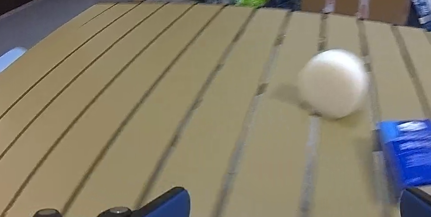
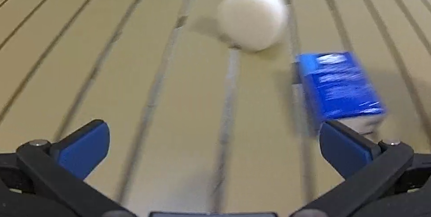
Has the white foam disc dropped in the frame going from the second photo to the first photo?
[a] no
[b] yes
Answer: b
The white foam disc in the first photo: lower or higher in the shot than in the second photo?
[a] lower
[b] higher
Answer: a
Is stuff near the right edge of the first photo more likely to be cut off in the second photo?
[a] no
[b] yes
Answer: a
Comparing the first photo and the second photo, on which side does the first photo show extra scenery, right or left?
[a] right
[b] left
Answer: b
